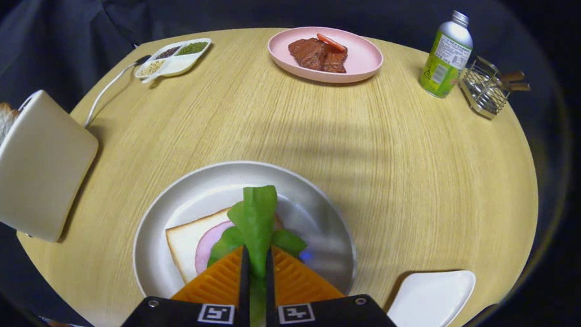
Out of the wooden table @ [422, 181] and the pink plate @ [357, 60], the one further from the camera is the pink plate.
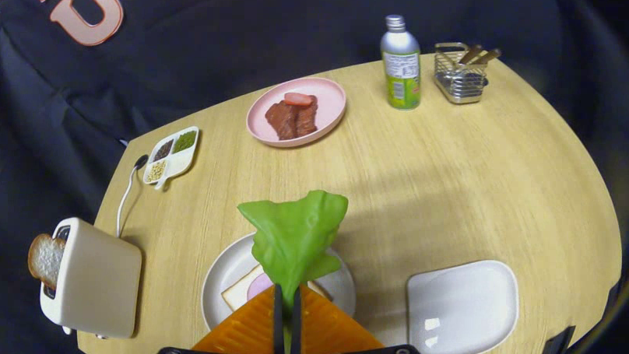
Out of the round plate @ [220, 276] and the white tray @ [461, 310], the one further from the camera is the round plate.
